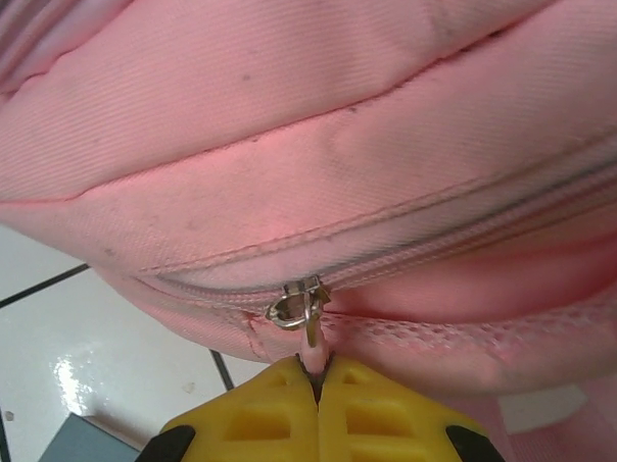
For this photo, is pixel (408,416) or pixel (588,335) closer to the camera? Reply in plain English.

Between pixel (408,416) and pixel (588,335), the one that comes first in depth is pixel (408,416).

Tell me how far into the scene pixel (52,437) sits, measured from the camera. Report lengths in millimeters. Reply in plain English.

Relative to the camera, pixel (52,437) sits at a depth of 177 mm.

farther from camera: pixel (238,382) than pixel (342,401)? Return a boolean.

true

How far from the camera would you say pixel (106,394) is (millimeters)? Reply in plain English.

Pixel (106,394) lies at roughly 185 mm from the camera.

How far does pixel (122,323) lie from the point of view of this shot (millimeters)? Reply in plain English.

The image puts pixel (122,323) at a depth of 197 mm.

